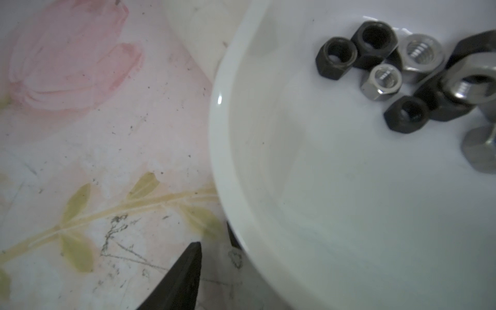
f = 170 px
Question: Suppose the image were accidentally flipped left-to-right. On which side of centre would the matte black hexagonal nut at pixel (x=447, y=109) then be, right or left?
Answer: Left.

Question: If the two vertical halves of the frame changed places, would the silver nut at pixel (x=383, y=82) be found to the right of the centre line?
Answer: No.

Question: As a diptych made by cutting this image in two, which panel omits the silver nut at pixel (x=383, y=82), left or right?
Answer: Left.

